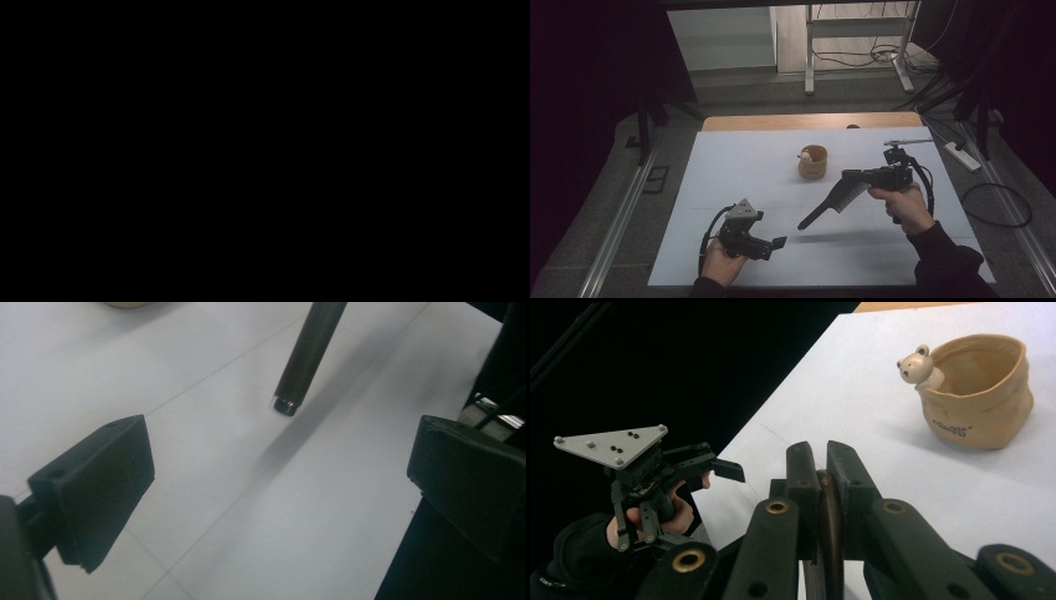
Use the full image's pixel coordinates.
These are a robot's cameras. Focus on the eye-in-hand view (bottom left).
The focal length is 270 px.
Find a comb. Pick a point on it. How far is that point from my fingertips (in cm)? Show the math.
Where the fingertips would meet: at (275, 439), depth ~ 10.8 cm
Comb: at (307, 358), depth ~ 16.0 cm
Forward = object depth - fingertip depth = 16.0 - 10.8 = 5.2 cm
Right of the fingertips ~ 2.1 cm
Down from the fingertips ~ -5.0 cm
Total distance = sqrt(forward**2 + right**2 + down**2) = sqrt(5.2**2 + 2.1**2 + (-5.0)**2) = 7.5 cm
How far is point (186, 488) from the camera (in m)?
0.180
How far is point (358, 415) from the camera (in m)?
0.251
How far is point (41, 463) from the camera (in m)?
0.166
